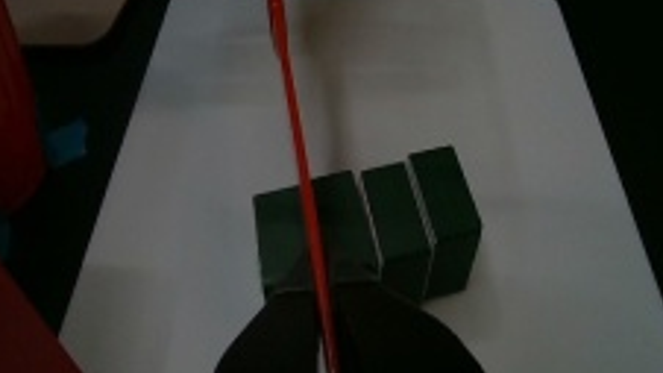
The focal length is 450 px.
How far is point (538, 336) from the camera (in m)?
0.180
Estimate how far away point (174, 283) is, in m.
0.199
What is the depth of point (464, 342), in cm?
18.0
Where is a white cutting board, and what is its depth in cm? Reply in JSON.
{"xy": [564, 318], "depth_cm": 18.3}
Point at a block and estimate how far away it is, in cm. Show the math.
Pixel: (400, 236)
Edges: (376, 238), (422, 229)
Span in pixels = √((422 − 376)² + (238 − 229)²) = 47 px
Actual span ≈ 1.8 cm
Depth = focal length × actual span / span in pixels = 450 × 1.8 / 47 = 17.2 cm
